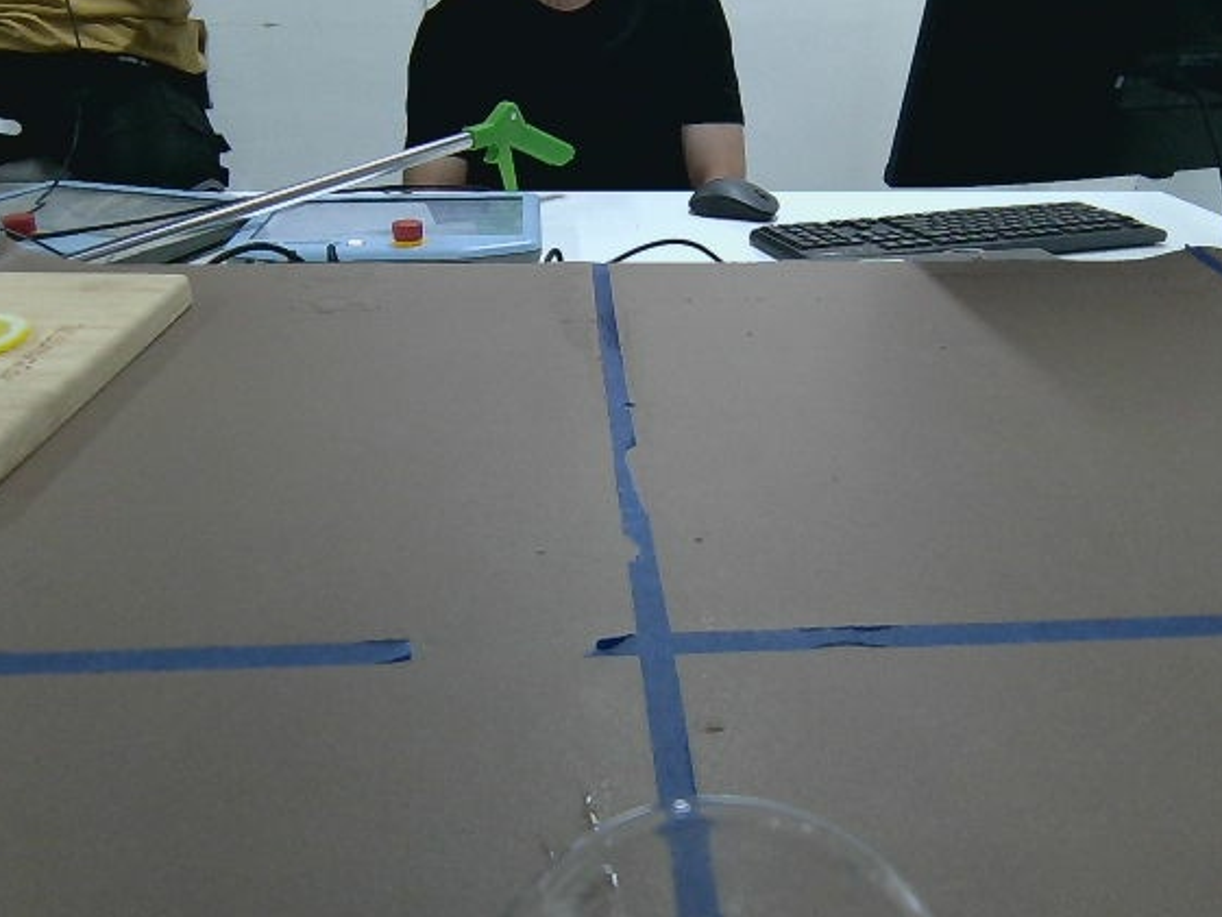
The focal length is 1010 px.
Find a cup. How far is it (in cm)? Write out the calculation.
Position in the image: (702, 891)
Edges: (523, 893), (911, 893)
Size in the image = 911 - 523 = 388 px
Physical size ~ 8.5 cm
Distance from the camera = focal length * physical size / size in the image = 1010 * 8.5 / 388 = 22.1 cm
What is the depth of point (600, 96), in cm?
141.2
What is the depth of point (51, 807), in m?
0.24
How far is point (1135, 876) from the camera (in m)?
0.23
